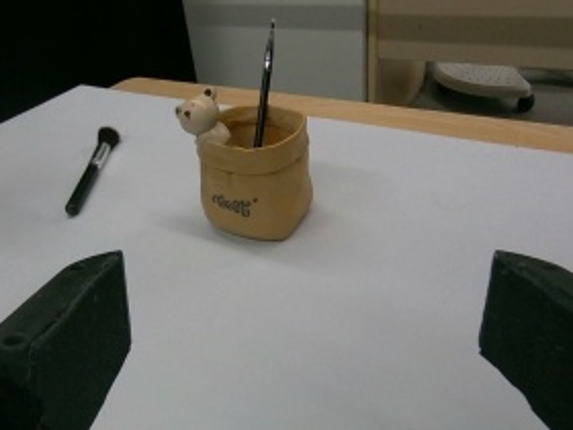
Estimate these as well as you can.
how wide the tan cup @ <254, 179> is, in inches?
2.9
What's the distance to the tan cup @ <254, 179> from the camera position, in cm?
29.2
